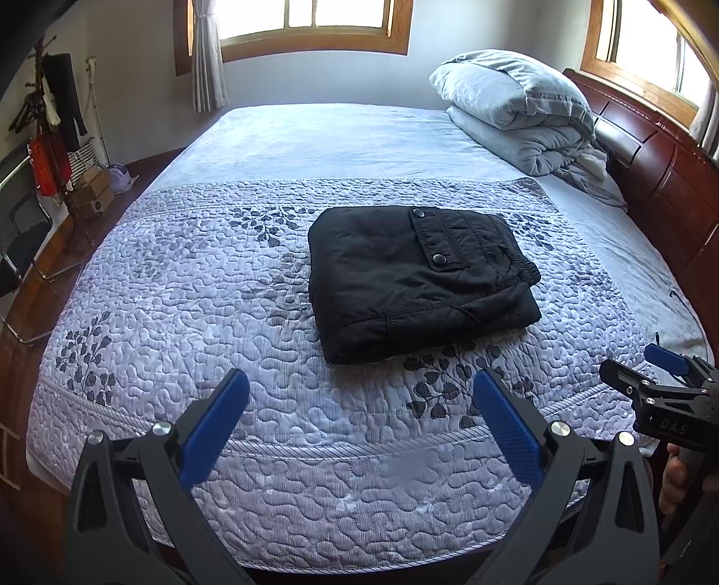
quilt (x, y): x=180, y=288
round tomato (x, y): round tomato not found
